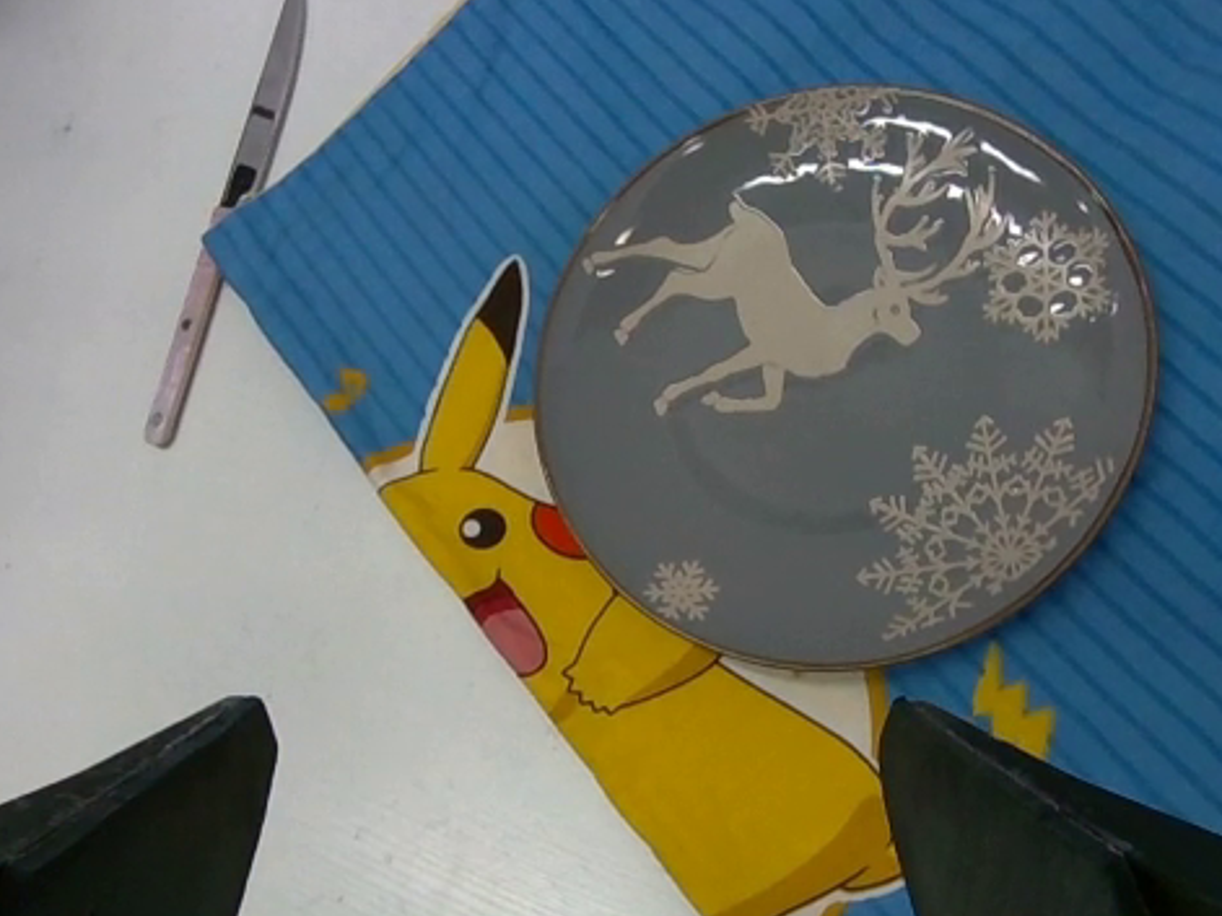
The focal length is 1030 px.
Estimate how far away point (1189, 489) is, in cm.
33.2
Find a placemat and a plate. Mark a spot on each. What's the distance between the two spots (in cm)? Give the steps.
Placemat: pixel (1215, 668), depth ≈ 32.2 cm
Plate: pixel (847, 354), depth ≈ 37.0 cm
Gap across the image ≈ 15.2 cm
Depth gap = 37.0 - 32.2 = 4.8 cm
Distance = √(gap across the image² + depth gap²) = √(15.2² + 4.8²) = 15.9 cm
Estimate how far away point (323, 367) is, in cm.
44.0
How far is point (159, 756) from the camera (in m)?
0.116
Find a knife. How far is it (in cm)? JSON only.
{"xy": [247, 175], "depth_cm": 47.5}
